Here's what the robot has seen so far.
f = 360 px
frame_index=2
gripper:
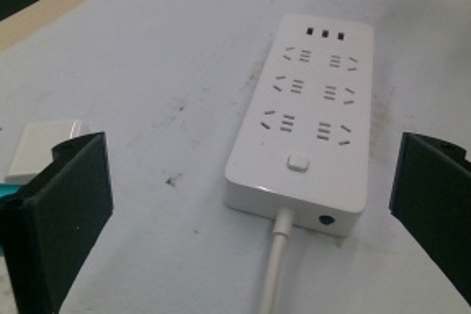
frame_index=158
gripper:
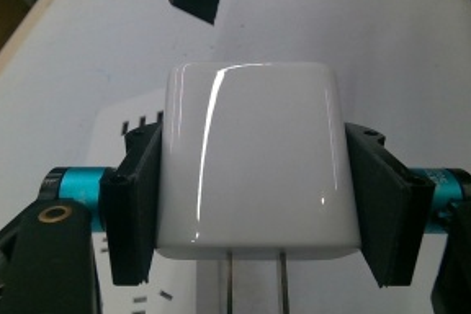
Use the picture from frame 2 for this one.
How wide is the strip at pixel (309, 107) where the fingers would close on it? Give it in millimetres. 88
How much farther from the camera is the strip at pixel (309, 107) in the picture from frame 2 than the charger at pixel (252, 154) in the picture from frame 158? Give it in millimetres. 169
